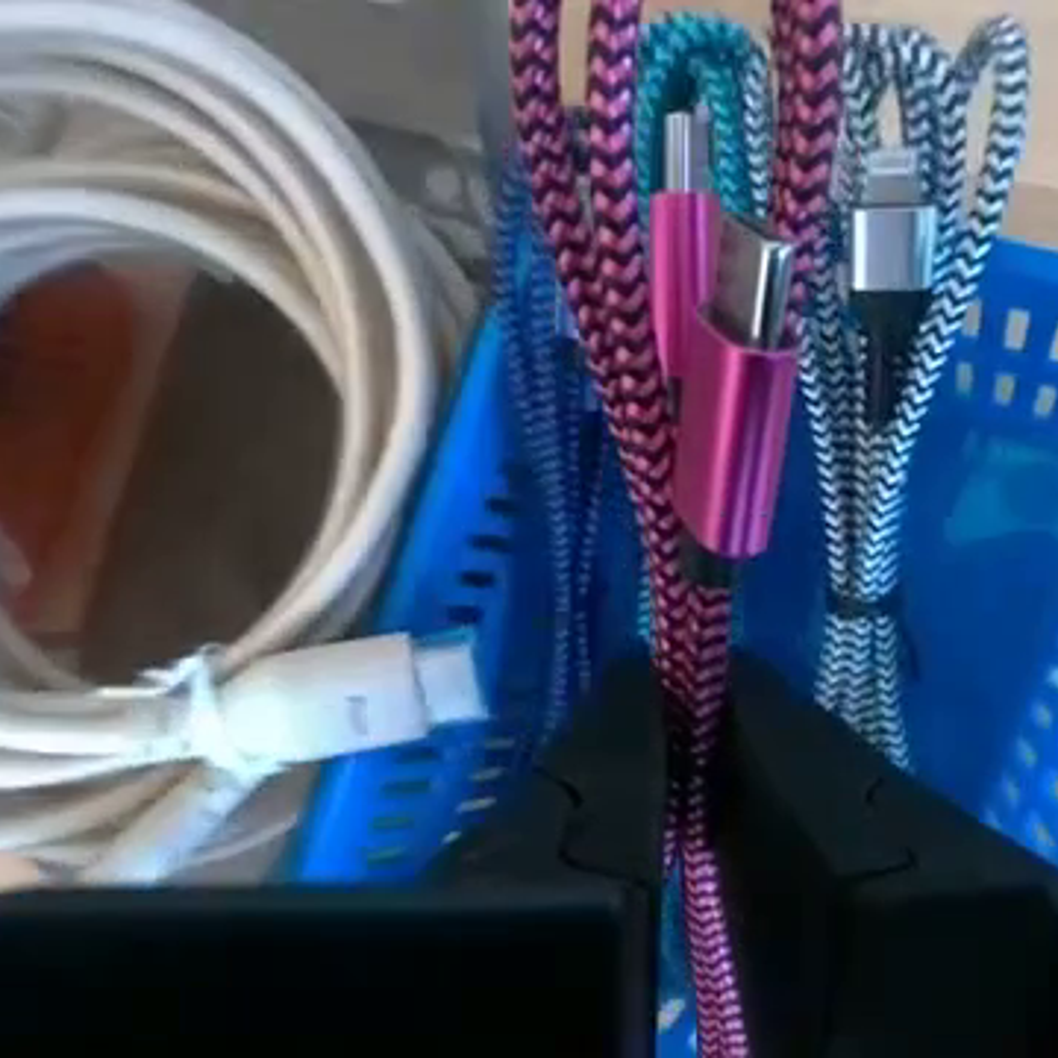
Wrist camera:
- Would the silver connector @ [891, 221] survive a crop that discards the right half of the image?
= no
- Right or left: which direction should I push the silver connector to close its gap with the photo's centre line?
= left
